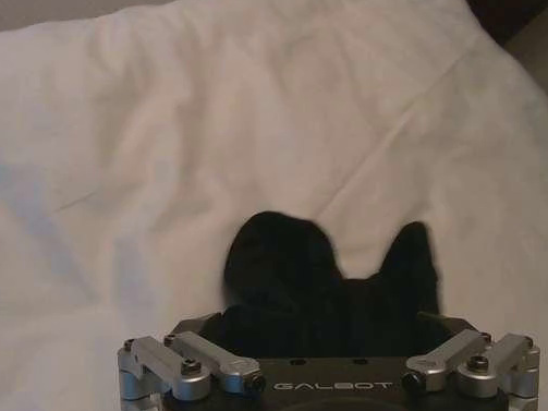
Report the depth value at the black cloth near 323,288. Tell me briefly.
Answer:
31.9 cm, roughly.
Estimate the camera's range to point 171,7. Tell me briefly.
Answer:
About 48.7 cm from the camera.
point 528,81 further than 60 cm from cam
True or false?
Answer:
True.
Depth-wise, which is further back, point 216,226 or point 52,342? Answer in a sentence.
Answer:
The more distant is point 216,226.
